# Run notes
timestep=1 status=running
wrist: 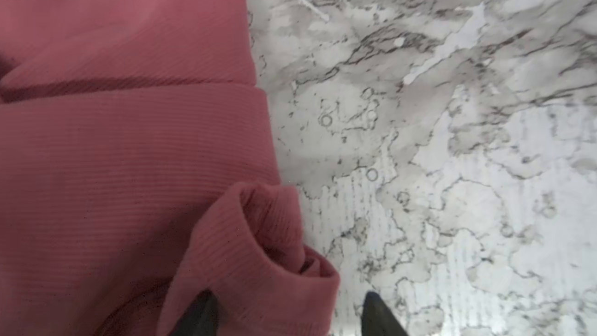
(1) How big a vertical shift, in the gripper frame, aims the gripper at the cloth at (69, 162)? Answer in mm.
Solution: Up: 39 millimeters
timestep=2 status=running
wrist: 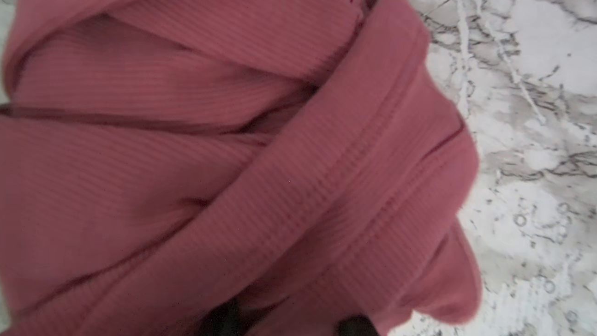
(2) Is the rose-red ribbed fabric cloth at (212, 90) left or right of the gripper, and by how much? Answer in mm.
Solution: Left: 17 millimeters
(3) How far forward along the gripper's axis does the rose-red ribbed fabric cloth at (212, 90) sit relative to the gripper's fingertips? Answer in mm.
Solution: 14 millimeters
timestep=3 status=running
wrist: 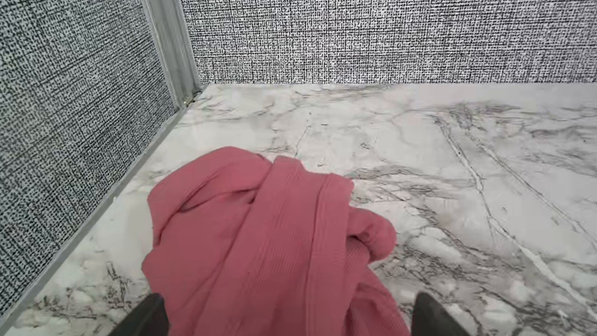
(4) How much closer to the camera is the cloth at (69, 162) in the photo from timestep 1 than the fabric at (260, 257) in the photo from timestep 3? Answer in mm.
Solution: 92 millimeters
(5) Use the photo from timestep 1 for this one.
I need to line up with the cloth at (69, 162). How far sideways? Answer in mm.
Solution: Left: 63 millimeters
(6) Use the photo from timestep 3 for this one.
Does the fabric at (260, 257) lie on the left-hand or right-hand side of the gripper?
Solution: Left
